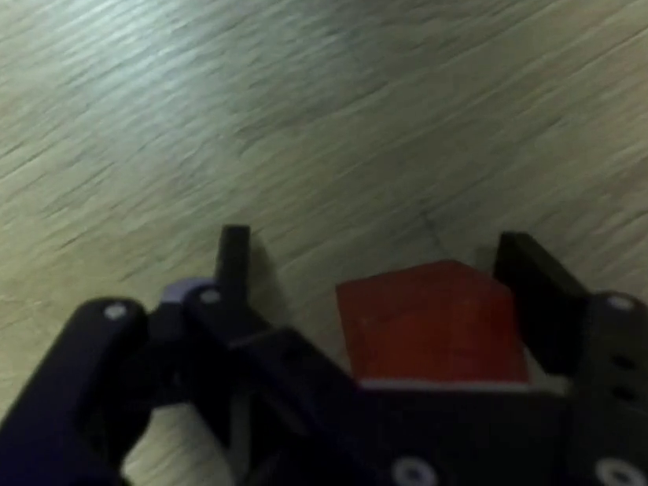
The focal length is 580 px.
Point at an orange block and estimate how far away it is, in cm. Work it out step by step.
Pixel: (428, 315)
Endpoints: (342, 322), (516, 322)
Apparent span = 516 - 342 = 174 px
Real span ≈ 4.4 cm
Depth = focal length · real span / apparent span = 580 · 4.4 / 174 = 14.7 cm
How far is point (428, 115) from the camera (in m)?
0.178
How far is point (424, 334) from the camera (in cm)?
14.8
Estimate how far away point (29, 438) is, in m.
0.082
